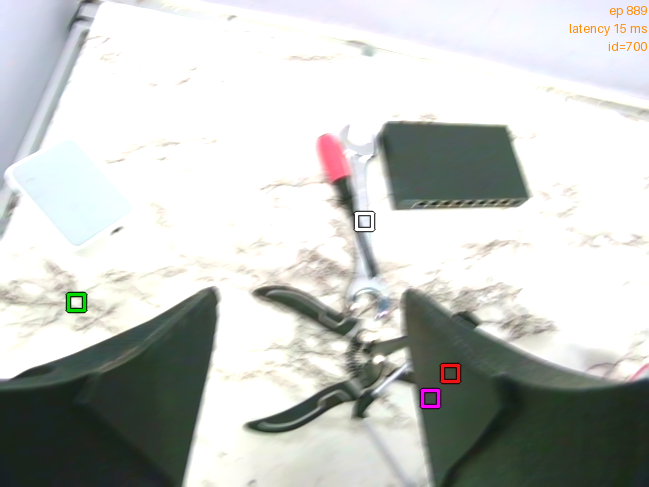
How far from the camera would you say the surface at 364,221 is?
0.413 m
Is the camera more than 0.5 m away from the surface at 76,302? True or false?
false
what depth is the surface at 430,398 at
0.109 m
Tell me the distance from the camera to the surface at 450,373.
0.091 m
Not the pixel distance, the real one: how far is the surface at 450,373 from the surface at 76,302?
0.349 m
